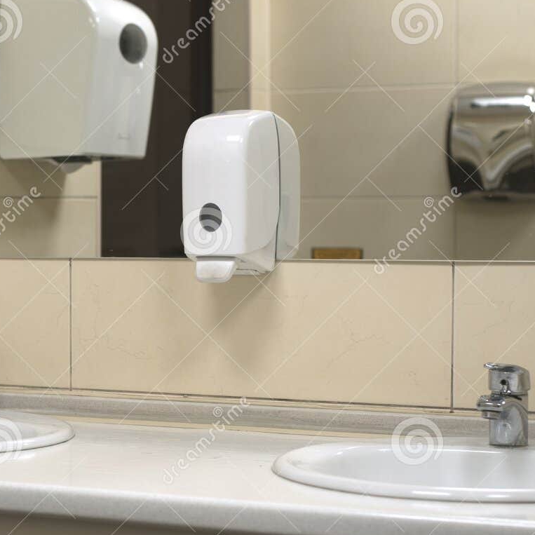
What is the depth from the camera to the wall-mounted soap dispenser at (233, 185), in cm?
152.7
